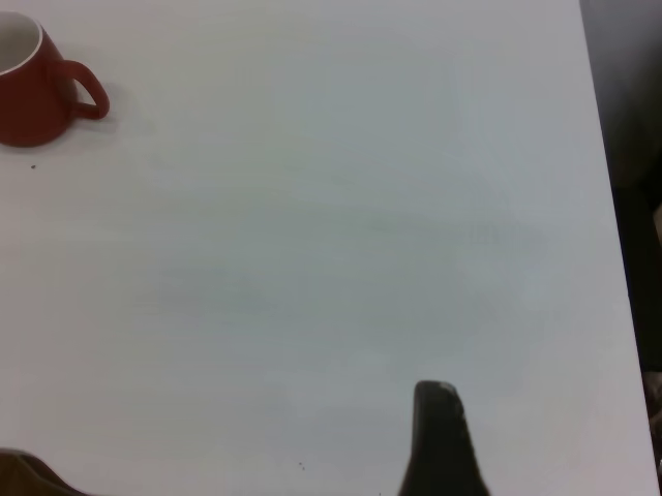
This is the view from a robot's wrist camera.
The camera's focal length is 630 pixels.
| the spot at column 659, row 235 distance to camera | 0.672m |
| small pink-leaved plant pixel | Not in this picture |
| can see the red cup | Yep |
